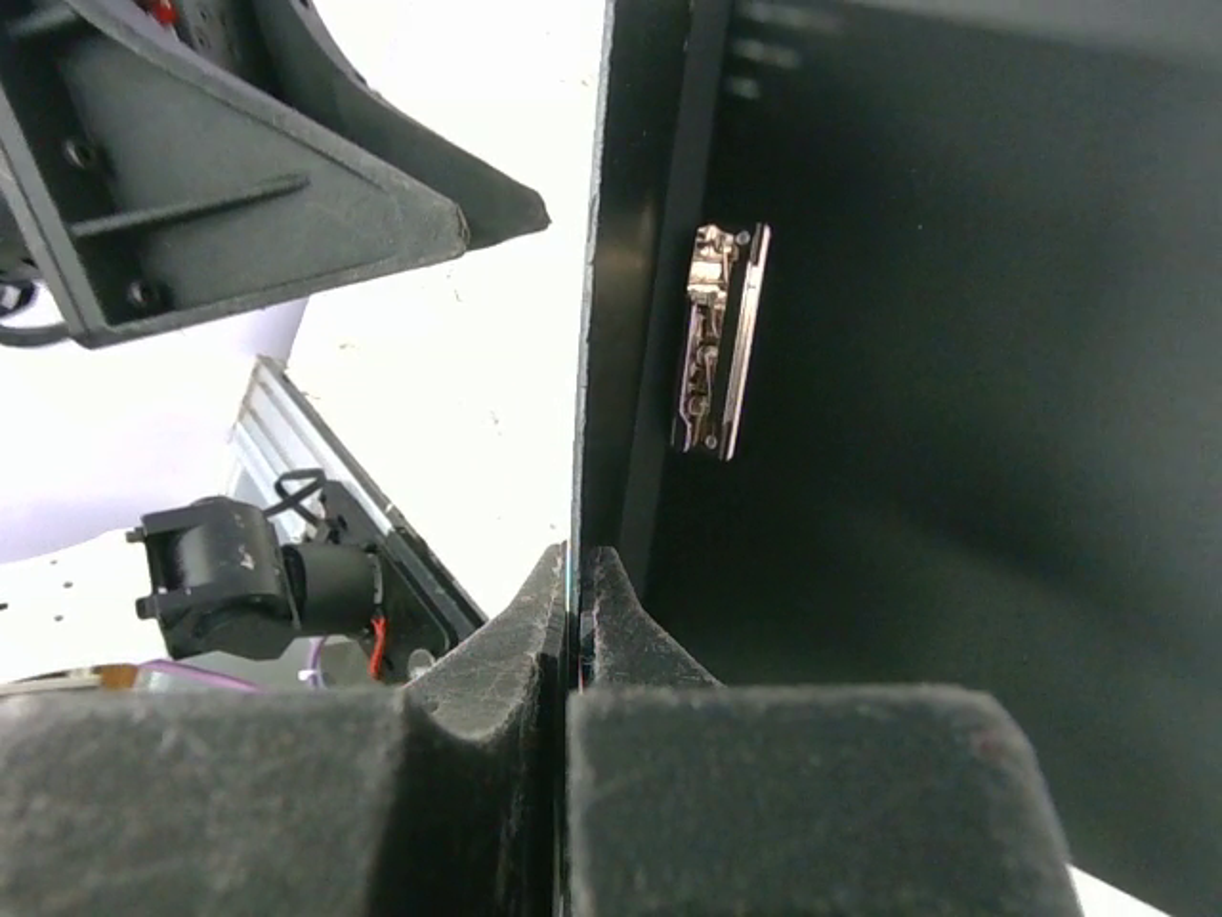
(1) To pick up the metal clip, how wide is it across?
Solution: The width across the metal clip works out to 0.026 m.
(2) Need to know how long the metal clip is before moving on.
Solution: At its longest, the metal clip measures roughly 0.095 m.
